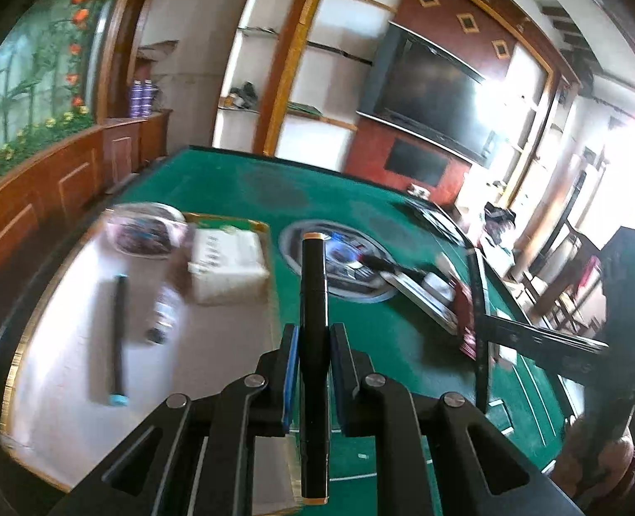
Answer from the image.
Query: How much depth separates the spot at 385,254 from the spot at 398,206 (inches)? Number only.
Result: 8.9
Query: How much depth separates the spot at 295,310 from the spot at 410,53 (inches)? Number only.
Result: 33.3
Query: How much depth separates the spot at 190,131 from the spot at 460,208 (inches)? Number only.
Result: 19.0
